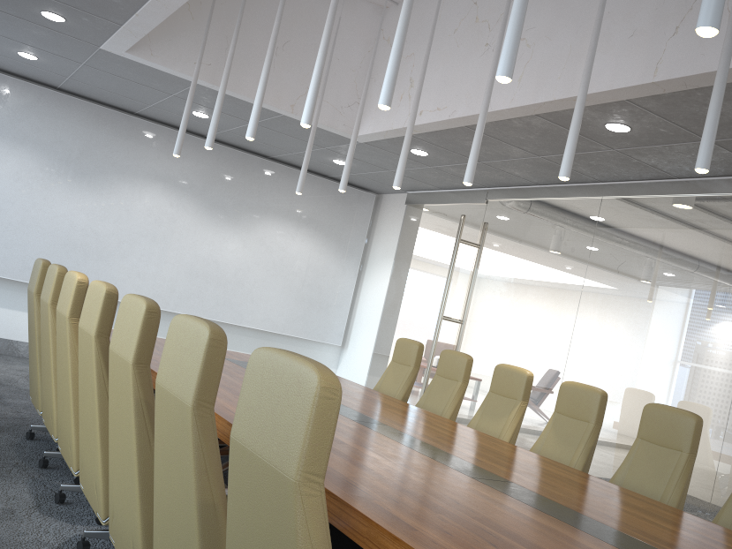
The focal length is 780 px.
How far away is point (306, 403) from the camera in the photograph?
1745 millimetres

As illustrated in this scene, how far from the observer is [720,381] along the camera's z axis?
6.68m

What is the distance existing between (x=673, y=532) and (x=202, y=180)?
8887mm

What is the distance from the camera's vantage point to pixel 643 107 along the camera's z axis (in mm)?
5773

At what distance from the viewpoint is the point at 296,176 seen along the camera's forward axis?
38.8ft

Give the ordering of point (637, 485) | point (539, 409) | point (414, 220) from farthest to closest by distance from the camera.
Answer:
point (414, 220)
point (539, 409)
point (637, 485)

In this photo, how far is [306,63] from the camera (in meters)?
8.57

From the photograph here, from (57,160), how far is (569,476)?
8156mm

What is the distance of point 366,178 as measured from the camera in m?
11.6

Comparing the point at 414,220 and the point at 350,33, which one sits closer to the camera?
the point at 350,33

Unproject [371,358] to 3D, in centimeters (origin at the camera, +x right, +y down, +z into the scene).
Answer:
(8, 127, 1174)

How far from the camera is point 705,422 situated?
22.0 ft

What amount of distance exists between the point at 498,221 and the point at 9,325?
21.1 ft

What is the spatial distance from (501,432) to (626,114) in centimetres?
267

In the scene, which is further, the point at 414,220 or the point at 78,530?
the point at 414,220

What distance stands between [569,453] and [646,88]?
8.55 ft

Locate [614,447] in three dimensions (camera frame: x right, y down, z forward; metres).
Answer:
(2.41, 1.67, 7.50)

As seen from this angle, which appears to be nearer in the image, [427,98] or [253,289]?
[427,98]

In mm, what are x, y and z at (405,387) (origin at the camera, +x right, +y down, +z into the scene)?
(385, 1087, 7537)

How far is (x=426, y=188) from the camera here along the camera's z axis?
11204mm

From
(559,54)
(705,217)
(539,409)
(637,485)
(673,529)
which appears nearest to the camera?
(673,529)

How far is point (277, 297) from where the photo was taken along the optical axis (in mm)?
11827

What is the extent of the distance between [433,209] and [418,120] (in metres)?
3.49
